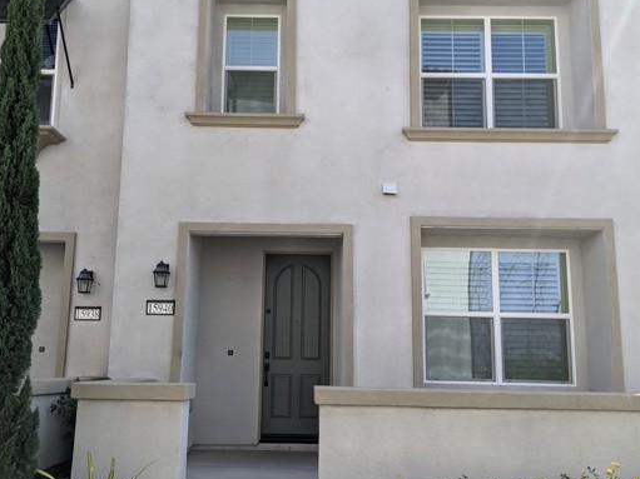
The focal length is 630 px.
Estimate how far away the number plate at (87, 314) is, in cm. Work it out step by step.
Endpoints: (73, 313), (101, 313)
Physical size ≈ 35.6 cm
Size in pixels = 101 - 73 = 28 px
Depth = focal length · physical size / size in pixels = 630 · 35.6 / 28 = 801.0 cm
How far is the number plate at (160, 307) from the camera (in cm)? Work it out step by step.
Endpoints: (145, 307), (175, 307)
Physical size ≈ 34.7 cm
Size in pixels = 175 - 145 = 30 px
Depth = focal length · physical size / size in pixels = 630 · 34.7 / 30 = 728.7 cm
